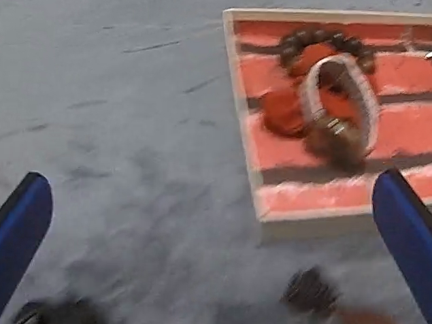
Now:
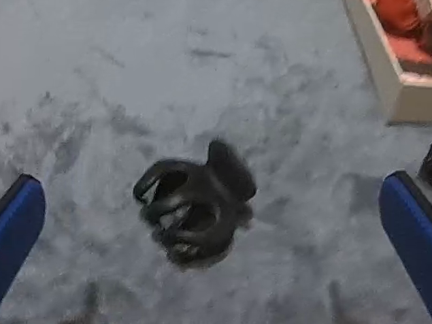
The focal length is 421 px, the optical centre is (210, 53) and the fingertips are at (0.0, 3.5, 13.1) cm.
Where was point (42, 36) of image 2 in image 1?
out of view
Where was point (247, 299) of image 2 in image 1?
out of view
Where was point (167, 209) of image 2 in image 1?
out of view
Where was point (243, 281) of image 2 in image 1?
out of view
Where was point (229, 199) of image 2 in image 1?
out of view
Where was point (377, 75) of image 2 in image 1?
[253, 191]
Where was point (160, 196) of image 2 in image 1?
out of view
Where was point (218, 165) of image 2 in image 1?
[79, 305]
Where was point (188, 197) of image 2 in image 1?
out of view
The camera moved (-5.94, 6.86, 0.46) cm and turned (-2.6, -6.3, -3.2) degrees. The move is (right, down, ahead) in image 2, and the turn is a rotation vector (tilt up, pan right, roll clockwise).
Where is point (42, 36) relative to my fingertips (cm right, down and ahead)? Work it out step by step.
Same point in image 1: out of view, so can't triangulate
Depth by eye ≈ 30.4 cm
Right of the camera ≈ -12.9 cm
Down from the camera ≈ -1.3 cm
Offset = (right, down, depth) − fingertips = (-12.9, -1.3, 30.4) − (0.0, 3.5, 13.1) = (-12.9, -4.8, 17.3) cm
Would the fingertips close on that exact spot? no
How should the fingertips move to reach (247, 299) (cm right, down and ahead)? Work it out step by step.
Same point in image 1: out of view, so can't triangulate
Depth by eye ≈ 16.2 cm
Right of the camera ≈ 1.6 cm
Down from the camera ≈ 10.9 cm
Offset = (right, down, depth) − fingertips = (1.6, 10.9, 16.2) − (0.0, 3.5, 13.1) = (1.6, 7.4, 3.1) cm
Would the fingertips close on that exact spot? no
